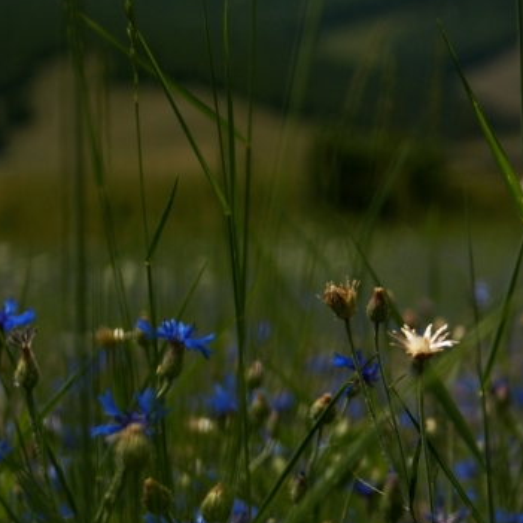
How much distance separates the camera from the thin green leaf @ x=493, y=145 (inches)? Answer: 21.2 in.
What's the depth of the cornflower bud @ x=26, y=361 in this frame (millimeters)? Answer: 551 mm.
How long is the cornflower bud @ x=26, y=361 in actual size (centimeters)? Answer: 2.2 cm.
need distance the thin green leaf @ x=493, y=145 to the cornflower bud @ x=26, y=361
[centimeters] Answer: 17.9 cm.
